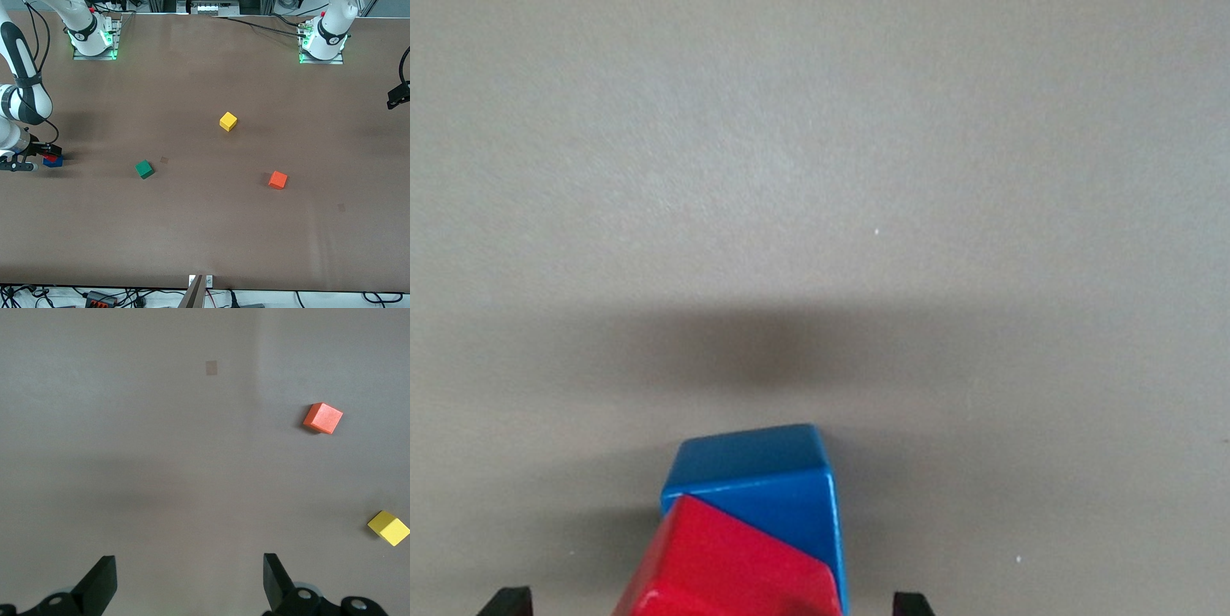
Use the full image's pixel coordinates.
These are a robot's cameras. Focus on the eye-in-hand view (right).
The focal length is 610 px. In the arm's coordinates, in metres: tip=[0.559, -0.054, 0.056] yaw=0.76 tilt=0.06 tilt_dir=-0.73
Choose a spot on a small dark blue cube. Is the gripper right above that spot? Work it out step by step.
Small dark blue cube: pixel (772, 482)
Going straight down, the gripper lands at: (717, 606)
Offset right in the picture ~ 0.016 m
Offset up in the picture ~ 0.029 m
Picture right, in the arm's axes = (cos(yaw), sin(yaw)) = (cos(0.76), sin(0.76)) = (0.725, 0.689)
Picture up, in the arm's axes = (-sin(yaw), cos(yaw)) = (-0.689, 0.725)
Move = offset right * picture right + offset up * picture up = 0.016 * (0.725, 0.689) + 0.029 * (-0.689, 0.725) = (-0.008, 0.032) m
New position = tip + move = (0.559, -0.054) + (-0.008, 0.032) = (0.551, -0.022) m
Distance to move = sqrt((-0.008)**2 + 0.032**2) = 0.033 m
Lined up (within 0.02 m)? 0.033 >= 0.02, so no
